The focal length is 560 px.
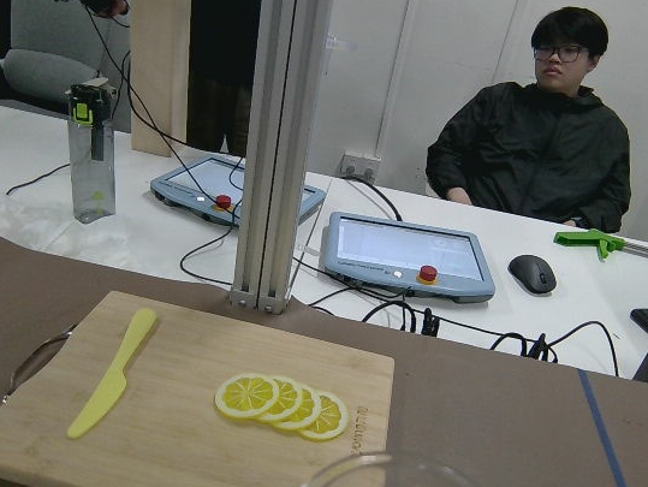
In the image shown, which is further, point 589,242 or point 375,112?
point 375,112

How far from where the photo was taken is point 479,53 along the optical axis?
2.35 meters

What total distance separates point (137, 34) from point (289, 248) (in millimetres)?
797

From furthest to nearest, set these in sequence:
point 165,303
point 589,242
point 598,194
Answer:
point 598,194 > point 589,242 > point 165,303

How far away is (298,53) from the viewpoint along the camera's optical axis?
0.53 m

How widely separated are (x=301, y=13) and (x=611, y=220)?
140.4 centimetres

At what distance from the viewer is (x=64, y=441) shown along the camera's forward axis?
1.496ft

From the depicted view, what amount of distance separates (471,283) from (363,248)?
20.1cm

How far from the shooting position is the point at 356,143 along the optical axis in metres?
2.63

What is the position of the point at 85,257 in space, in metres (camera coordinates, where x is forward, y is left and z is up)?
(0.839, 0.354, -0.022)

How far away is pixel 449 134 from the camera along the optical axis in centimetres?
176.9

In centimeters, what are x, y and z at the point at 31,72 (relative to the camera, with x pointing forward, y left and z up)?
(230.9, 119.0, 69.6)

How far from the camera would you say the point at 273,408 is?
0.51 m

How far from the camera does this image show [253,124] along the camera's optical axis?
22.07 inches

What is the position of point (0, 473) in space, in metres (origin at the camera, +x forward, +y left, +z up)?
(0.431, 0.249, -0.177)

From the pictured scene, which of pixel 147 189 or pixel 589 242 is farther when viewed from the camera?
pixel 589 242

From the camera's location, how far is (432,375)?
619 millimetres

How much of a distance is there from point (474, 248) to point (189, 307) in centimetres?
61.6

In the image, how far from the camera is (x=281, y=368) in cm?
56.9

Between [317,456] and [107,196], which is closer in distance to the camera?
[317,456]

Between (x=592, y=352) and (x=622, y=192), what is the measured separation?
0.96 meters

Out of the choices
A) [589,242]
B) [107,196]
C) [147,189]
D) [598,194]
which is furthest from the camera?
[598,194]

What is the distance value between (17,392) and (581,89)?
175.5cm
